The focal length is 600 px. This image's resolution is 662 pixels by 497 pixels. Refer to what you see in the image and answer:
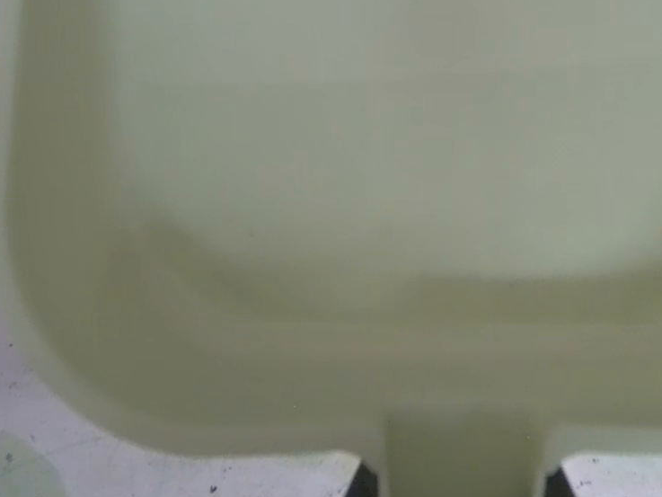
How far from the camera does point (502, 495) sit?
7.9 cm

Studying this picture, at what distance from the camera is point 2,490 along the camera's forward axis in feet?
0.677

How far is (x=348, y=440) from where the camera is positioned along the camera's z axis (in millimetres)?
81

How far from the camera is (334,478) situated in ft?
0.657

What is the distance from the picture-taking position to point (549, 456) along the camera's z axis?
0.255 ft

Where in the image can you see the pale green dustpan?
[459, 43]

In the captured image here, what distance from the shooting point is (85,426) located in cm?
20.6

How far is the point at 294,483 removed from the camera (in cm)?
20.1

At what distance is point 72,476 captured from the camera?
0.674 feet
